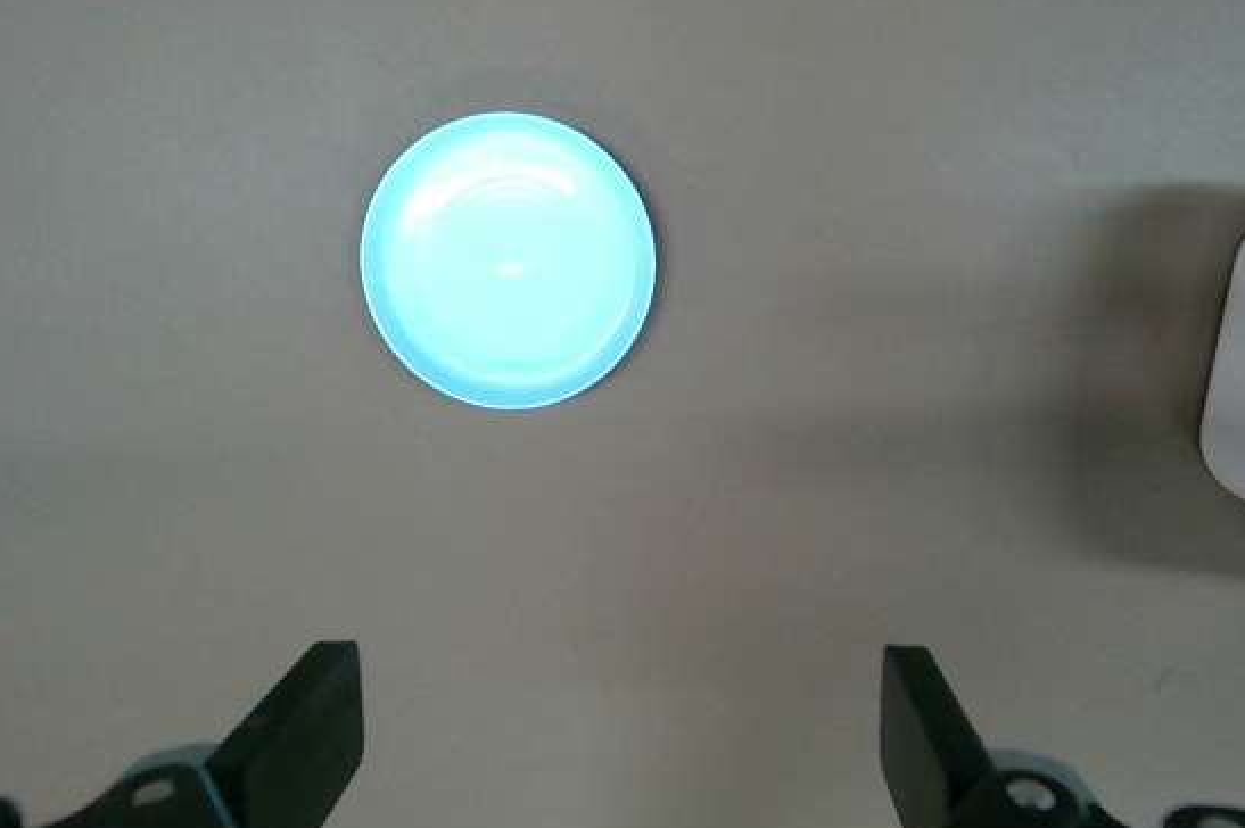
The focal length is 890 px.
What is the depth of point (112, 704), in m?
0.62
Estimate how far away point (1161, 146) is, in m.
0.56
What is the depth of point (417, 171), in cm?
55.6
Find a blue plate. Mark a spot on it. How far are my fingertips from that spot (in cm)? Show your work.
Where the fingertips would meet: pixel (621, 695), depth: about 16.4 cm
Blue plate: pixel (510, 237), depth: about 56.5 cm
Forward = object depth - fingertip depth = 56.5 - 16.4 = 40.1 cm
Right of the fingertips: about -9.5 cm
Down from the fingertips: about -14.2 cm
Total distance = sqrt(forward^2 + right^2 + down^2) = sqrt(40.1^2 + (-9.5)^2 + (-14.2)^2) = 43.6 cm
